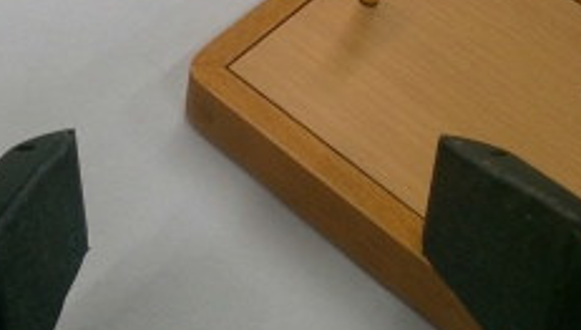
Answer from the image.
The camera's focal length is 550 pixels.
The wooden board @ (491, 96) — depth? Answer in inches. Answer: From where the picture was taken, the wooden board @ (491, 96) is about 6.0 inches away.
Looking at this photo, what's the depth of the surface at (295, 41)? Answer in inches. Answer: The camera sees the surface at (295, 41) at a depth of 5.9 inches.
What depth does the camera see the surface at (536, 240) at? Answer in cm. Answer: The camera is separated from the surface at (536, 240) by 8.1 centimetres.
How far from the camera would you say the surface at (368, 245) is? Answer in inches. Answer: The estimated depth of the surface at (368, 245) from the camera is 5.3 inches.
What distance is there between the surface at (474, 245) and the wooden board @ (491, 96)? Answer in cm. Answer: Measured point to point, the surface at (474, 245) and the wooden board @ (491, 96) are 6.9 centimetres apart.
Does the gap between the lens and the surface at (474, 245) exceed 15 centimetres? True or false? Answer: False
